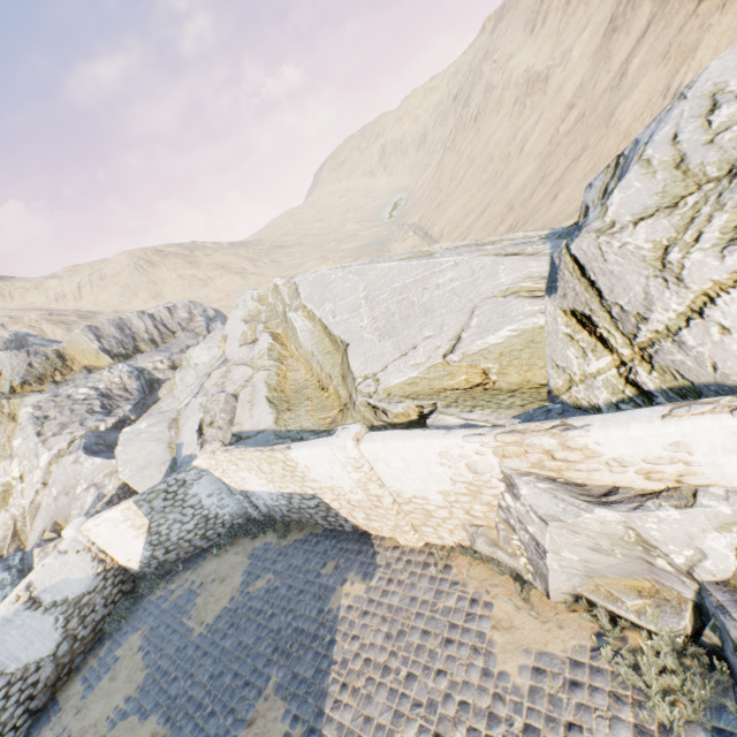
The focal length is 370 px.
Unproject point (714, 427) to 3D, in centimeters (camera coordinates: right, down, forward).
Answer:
(372, 64, 396)

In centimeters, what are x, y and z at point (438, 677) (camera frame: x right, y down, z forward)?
(115, 509, 607)

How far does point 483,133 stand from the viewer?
5991cm

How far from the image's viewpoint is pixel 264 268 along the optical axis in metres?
71.3

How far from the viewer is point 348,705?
644 cm

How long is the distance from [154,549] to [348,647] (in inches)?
370

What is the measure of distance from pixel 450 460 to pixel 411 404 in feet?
8.57

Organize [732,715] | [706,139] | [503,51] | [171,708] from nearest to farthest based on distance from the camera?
[732,715] < [706,139] < [171,708] < [503,51]

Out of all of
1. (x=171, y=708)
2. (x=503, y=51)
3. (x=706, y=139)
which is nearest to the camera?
(x=706, y=139)

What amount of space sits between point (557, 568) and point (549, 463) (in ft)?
5.69

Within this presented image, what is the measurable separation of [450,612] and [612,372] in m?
5.16

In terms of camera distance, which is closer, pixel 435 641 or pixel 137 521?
pixel 435 641

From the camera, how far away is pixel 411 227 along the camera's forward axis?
6688 centimetres

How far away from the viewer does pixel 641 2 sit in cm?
3569

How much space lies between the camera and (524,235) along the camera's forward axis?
13.3 m

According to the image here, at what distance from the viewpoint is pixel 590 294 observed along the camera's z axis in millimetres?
6102

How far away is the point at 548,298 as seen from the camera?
266 inches

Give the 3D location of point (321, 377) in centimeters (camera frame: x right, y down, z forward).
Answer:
(-172, 32, 1361)

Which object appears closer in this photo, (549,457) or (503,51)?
(549,457)

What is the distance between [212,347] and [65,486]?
1025 cm

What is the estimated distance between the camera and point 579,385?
6.50 m

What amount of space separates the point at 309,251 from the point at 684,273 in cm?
7765

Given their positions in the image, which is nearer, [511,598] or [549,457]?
[549,457]
